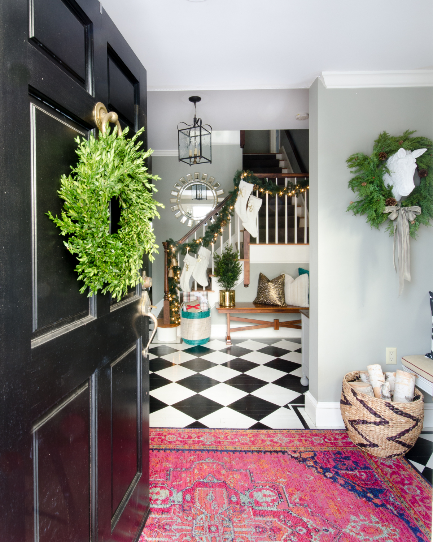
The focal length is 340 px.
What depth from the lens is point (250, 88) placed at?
239 cm

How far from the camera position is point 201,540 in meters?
1.43

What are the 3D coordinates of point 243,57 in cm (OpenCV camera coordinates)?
(16, -128, 203)

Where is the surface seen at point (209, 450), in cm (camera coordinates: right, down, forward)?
(-4, 108, 204)

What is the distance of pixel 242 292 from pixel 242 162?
7.73ft

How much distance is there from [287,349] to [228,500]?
8.50 ft

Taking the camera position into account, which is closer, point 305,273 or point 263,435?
point 263,435

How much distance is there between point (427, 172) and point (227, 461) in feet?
6.94

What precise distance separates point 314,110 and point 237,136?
3.55 metres

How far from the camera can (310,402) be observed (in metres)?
2.44

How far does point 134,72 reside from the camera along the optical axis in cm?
140

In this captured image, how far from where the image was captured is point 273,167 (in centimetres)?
639

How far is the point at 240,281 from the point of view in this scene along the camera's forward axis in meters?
4.66

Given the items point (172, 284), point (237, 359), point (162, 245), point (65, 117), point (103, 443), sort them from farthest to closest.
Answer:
point (162, 245), point (172, 284), point (237, 359), point (103, 443), point (65, 117)

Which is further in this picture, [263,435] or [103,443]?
[263,435]

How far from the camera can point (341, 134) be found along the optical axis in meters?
2.26

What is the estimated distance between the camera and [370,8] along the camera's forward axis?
1.61m

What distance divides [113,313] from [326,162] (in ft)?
5.81

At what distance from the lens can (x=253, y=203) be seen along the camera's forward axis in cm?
413

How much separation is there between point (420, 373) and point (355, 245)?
879 millimetres

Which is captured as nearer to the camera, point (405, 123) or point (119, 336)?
point (119, 336)

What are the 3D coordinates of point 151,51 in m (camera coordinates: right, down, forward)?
(-0.38, -1.29, 1.98)

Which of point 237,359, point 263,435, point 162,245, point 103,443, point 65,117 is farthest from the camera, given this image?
point 162,245
